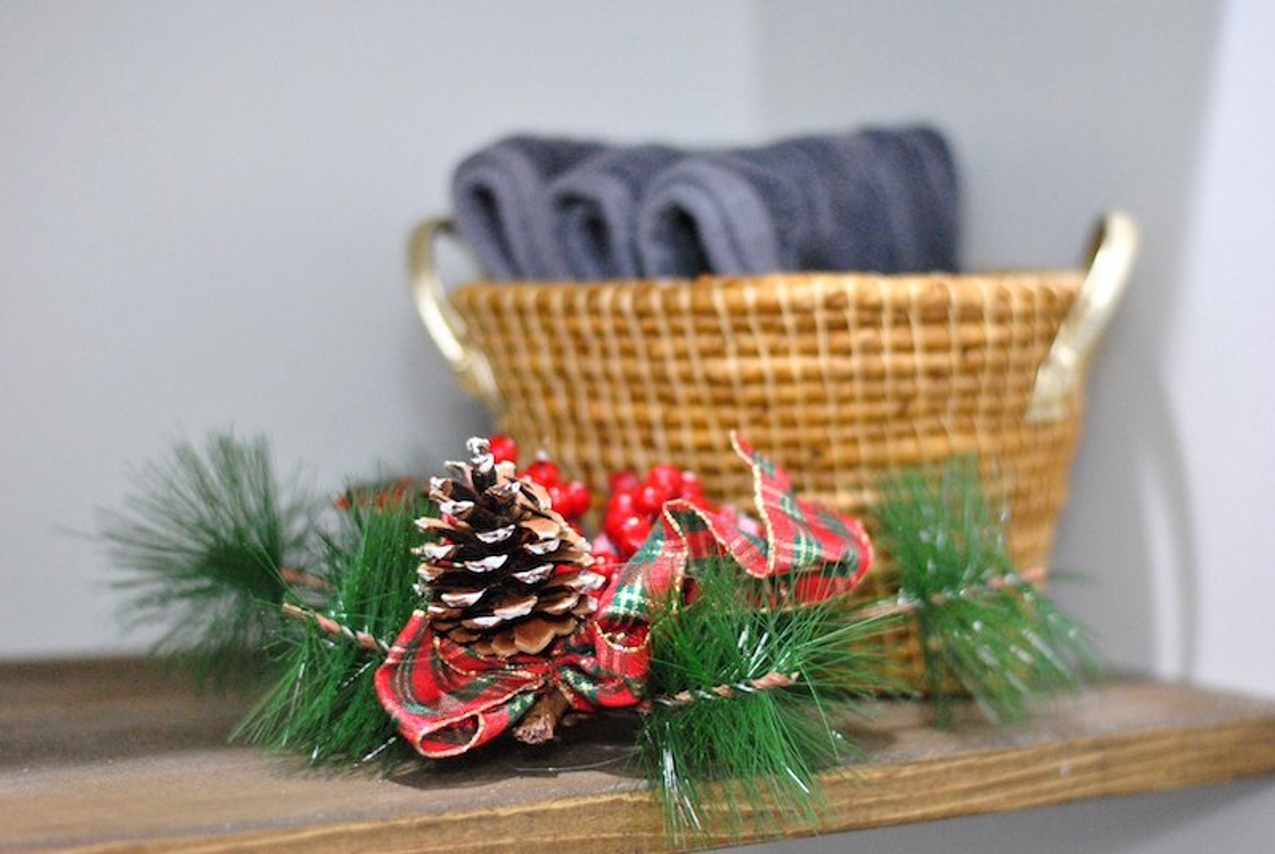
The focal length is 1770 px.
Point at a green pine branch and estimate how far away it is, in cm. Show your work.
Location: (341, 665)
Edges: (309, 757), (399, 496)
Size in the image = sqrt((399 - 309)**2 + (757 - 496)**2) = 276 px
True size ~ 9.1 cm
Distance from the camera = focal length * true size / size in the image = 1770 * 9.1 / 276 = 58.4 cm
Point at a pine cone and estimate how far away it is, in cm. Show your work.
Location: (502, 561)
Edges: (456, 462), (542, 650)
Size in the image = sqrt((542 - 456)**2 + (650 - 462)**2) = 207 px
True size ~ 6.4 cm
Distance from the camera = focal length * true size / size in the image = 1770 * 6.4 / 207 = 54.7 cm
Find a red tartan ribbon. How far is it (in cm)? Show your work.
Location: (620, 623)
Edges: (396, 719), (850, 518)
Size in the image = sqrt((850 - 396)**2 + (719 - 518)**2) = 497 px
True size ~ 16.0 cm
Distance from the camera = focal length * true size / size in the image = 1770 * 16.0 / 497 = 57.0 cm
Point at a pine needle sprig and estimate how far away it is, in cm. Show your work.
Location: (738, 722)
Edges: (703, 840), (780, 607)
Size in the image = sqrt((780 - 703)**2 + (840 - 607)**2) = 245 px
True size ~ 7.8 cm
Distance from the camera = focal length * true size / size in the image = 1770 * 7.8 / 245 = 56.4 cm
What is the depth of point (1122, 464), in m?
0.76
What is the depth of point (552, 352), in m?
0.70
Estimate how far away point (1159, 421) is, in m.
0.74
